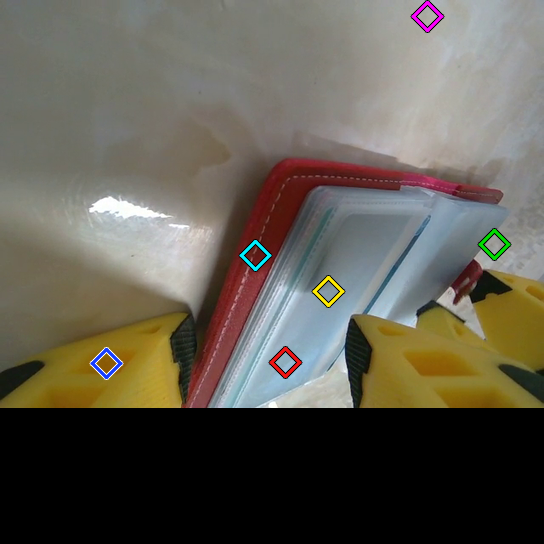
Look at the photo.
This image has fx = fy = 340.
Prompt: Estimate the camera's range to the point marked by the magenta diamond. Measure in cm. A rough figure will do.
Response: 8 cm.

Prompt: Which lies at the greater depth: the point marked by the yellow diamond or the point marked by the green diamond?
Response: The point marked by the green diamond.

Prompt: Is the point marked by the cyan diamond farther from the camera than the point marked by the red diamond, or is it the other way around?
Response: The point marked by the red diamond.

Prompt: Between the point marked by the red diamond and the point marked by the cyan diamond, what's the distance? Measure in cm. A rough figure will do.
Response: 6 cm.

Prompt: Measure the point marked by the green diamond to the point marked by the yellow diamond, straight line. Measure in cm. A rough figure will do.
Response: 21 cm.

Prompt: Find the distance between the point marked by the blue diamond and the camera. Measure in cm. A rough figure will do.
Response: 7 cm.

